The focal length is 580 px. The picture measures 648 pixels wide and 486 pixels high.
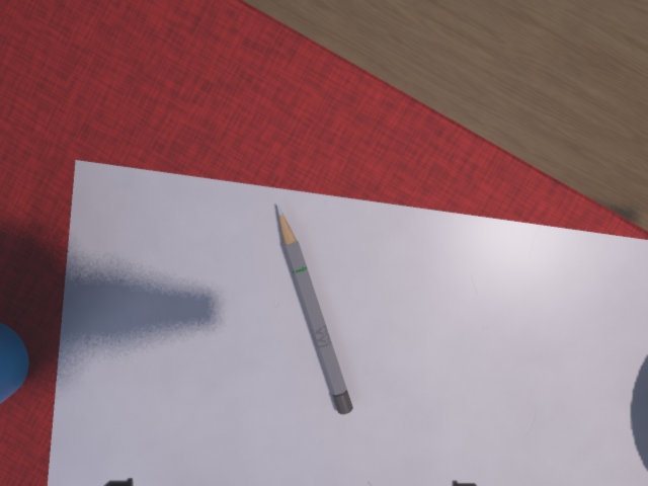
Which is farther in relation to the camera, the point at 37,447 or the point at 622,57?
the point at 622,57

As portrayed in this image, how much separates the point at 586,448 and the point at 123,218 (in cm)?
28.4

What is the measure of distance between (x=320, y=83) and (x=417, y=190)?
7.7 centimetres

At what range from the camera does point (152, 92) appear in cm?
31.2

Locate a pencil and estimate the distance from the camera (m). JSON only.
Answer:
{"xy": [315, 318], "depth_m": 0.309}

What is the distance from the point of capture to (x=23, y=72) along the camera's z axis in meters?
0.32

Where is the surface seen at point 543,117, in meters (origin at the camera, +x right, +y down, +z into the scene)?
(0.347, -0.198, 0.911)

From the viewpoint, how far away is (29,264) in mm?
327

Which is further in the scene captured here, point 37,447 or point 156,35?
point 37,447

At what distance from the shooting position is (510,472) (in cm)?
31.9

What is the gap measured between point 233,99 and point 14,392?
210 mm

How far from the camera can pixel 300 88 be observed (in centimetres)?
30.6

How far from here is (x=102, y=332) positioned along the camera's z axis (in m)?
0.33

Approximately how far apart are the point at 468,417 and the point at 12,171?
288 millimetres

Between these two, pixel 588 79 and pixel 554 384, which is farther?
pixel 588 79

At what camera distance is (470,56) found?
909mm

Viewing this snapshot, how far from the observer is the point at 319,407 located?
0.32m

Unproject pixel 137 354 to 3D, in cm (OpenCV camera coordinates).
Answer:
(-10.6, 6.4, 32.7)
